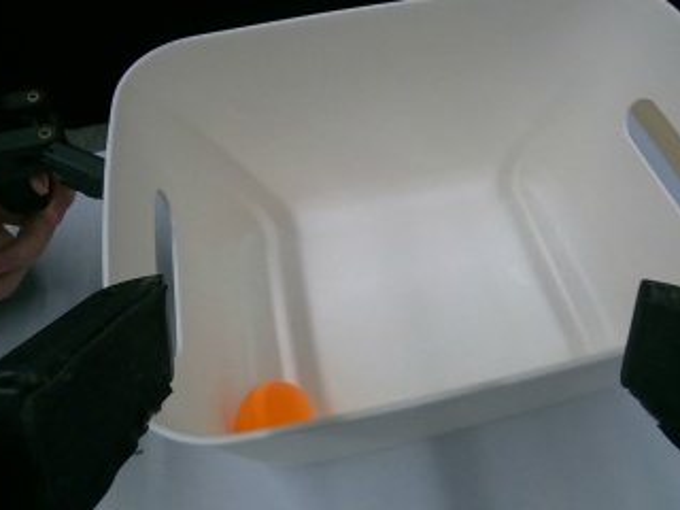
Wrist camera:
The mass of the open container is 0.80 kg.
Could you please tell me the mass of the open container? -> 0.80 kg
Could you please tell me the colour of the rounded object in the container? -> The rounded object is bright orange.
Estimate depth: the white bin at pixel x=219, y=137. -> 25.8 centimetres
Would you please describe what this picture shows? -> A pale, open container with handle slots sits on a light surface with a rounded orange object in one corner, while dark gripper fingers frame the view and part of a hand is visible at the left.
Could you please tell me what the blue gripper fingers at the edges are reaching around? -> The gripper fingers are black, not blue.
